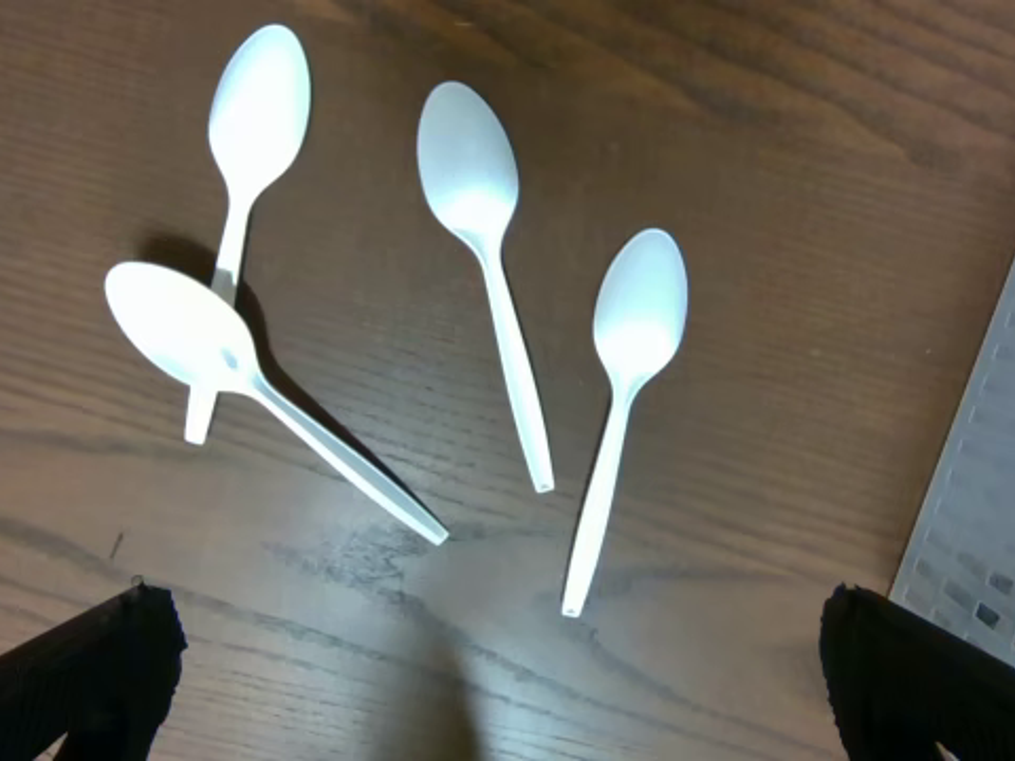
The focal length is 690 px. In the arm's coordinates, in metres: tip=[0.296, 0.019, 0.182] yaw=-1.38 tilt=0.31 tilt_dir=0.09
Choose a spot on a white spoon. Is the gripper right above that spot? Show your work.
White spoon: pixel (468, 165)
Going straight down, the gripper lands at: (476, 393)
Gap right in the picture ≈ -0.004 m
Gap up in the picture ≈ 0.090 m
Picture right, in the arm's axes = (cos(yaw), sin(yaw)) = (cos(-1.38), sin(-1.38)) = (0.190, -0.982)
Picture up, in the arm's axes = (-sin(yaw), cos(yaw)) = (0.982, 0.190)
Move = gap right × picture right + gap up × picture up = -0.004 × (0.190, -0.982) + 0.090 × (0.982, 0.190) = (0.088, 0.021) m
Target = tip + move = (0.296, 0.019) + (0.088, 0.021) = (0.384, 0.040) m
Length of the move = √(0.088² + 0.021²) = 0.090 m
Lined up (within 0.02 m)? 0.090 ≥ 0.02, so no
